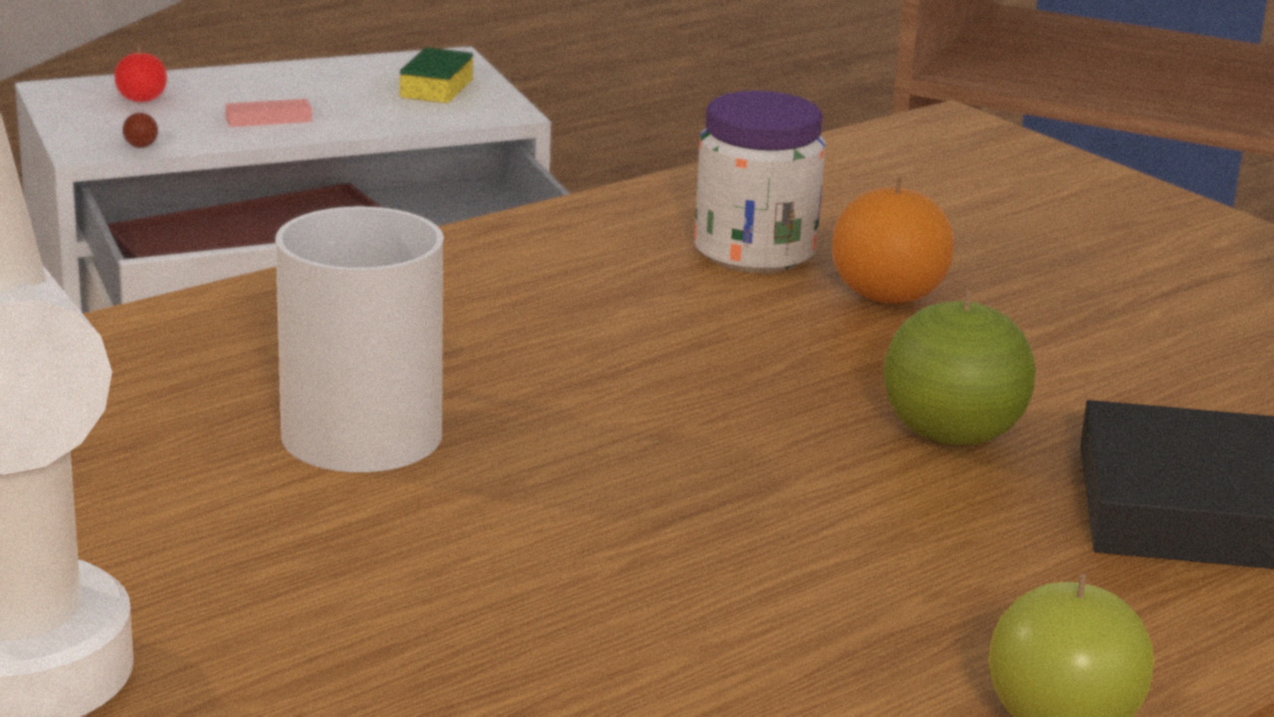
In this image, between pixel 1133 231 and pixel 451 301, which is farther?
pixel 1133 231

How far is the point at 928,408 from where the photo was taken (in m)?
1.173

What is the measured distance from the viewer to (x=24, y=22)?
4.241 meters

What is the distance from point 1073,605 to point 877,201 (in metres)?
0.447

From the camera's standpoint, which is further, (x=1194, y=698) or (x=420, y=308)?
(x=420, y=308)

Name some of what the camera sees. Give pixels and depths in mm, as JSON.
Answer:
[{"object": "jar", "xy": [759, 181], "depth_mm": 1373}]

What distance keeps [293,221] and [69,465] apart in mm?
258

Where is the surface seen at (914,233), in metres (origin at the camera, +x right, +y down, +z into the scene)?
(0.161, -0.072, 1.331)

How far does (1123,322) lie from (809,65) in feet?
10.442

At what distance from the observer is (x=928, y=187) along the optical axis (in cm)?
155.0

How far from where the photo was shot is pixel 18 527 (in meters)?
0.916

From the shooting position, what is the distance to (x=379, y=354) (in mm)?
1126

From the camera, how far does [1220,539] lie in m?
1.097

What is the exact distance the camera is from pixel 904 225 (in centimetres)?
133.2

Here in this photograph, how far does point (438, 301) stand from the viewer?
45.11 inches

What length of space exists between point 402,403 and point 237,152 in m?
1.507

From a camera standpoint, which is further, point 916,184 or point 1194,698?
point 916,184

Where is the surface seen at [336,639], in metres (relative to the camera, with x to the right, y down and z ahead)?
(-0.132, 0.124, 1.011)
